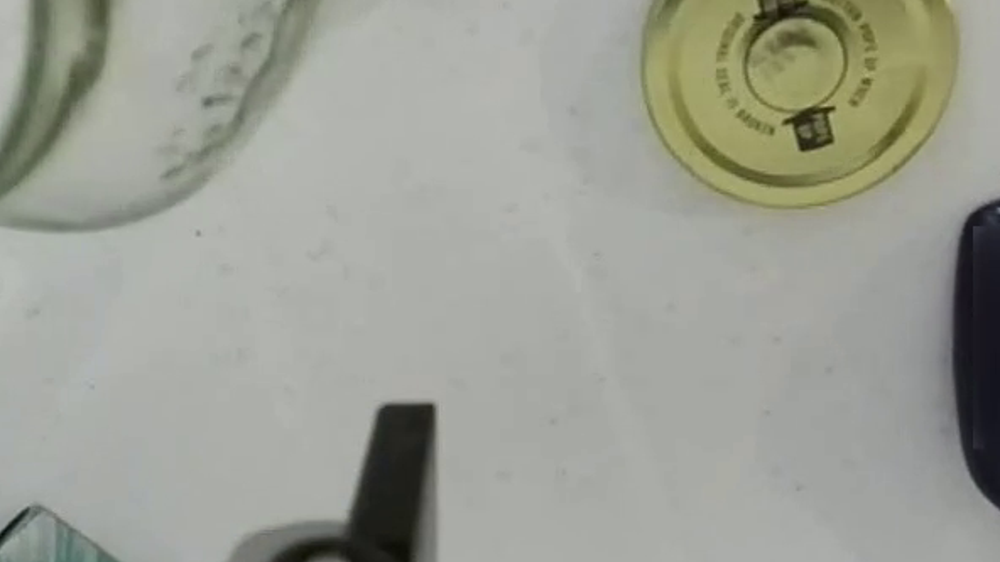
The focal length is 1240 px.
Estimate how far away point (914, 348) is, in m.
0.301
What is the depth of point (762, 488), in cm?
32.6
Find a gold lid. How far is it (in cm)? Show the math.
Pixel: (798, 31)
Opposite edges: (646, 54), (956, 54)
Size in pixels = 956 - 646 = 310 px
True size ≈ 6.5 cm
Depth = focal length · true size / size in pixels = 1240 · 6.5 / 310 = 26.0 cm
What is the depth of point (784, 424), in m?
0.316
